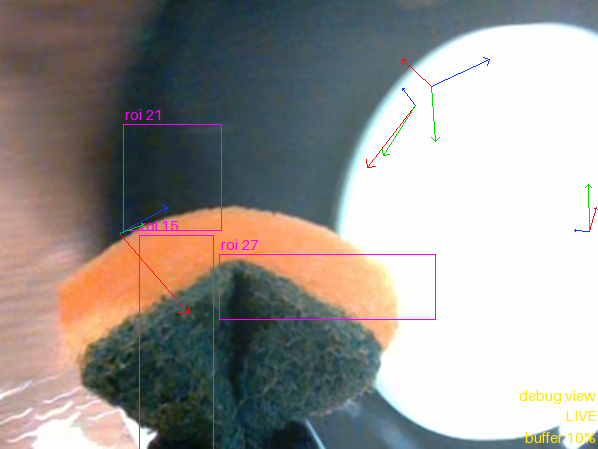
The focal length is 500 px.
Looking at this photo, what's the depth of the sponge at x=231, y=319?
Around 7.3 centimetres.
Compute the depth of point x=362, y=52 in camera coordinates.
Around 21.7 centimetres.
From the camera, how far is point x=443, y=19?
Around 23.1 centimetres.
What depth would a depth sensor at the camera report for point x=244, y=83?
Around 19.6 centimetres.
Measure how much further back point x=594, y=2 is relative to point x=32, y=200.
Around 9.9 centimetres.
